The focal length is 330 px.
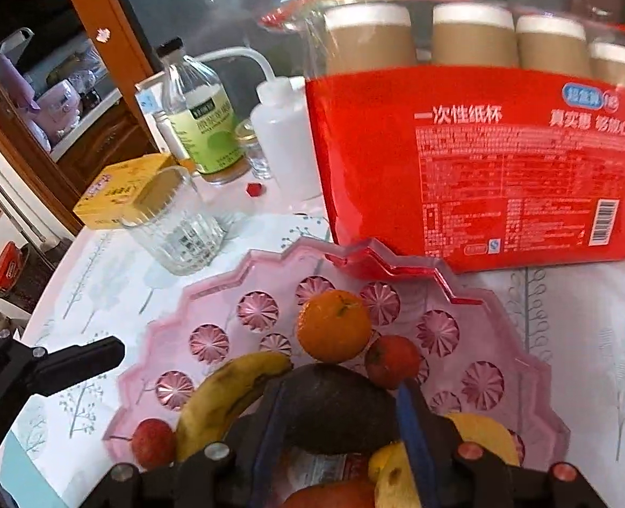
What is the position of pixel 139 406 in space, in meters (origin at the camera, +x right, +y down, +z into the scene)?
(-0.122, 0.099, 0.185)

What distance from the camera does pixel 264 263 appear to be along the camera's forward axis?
0.734ft

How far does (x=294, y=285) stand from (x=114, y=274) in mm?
281

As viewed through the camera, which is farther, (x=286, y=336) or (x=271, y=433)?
(x=286, y=336)

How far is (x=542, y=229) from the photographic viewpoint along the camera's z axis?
0.194m

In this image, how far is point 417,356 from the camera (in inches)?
6.83

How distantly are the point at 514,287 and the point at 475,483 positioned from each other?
0.722ft

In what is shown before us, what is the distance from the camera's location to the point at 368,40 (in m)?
0.165

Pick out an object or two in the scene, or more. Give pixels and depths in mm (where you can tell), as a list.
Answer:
- banana (222,394): 187 mm
- pink plastic fruit tray (152,357): 202 mm
- glass (174,229)
- dark avocado (335,408): 164 mm

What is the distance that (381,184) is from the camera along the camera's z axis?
20.2cm

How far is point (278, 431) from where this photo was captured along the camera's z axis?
0.294 ft

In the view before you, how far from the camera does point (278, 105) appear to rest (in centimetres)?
27.7

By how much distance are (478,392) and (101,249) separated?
489mm

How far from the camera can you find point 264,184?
1.257ft

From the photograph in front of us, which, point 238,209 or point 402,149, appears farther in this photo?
point 238,209

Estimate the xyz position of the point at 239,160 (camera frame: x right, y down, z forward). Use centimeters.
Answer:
(-9.2, -11.8, 39.4)

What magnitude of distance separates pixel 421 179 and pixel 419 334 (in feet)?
0.322
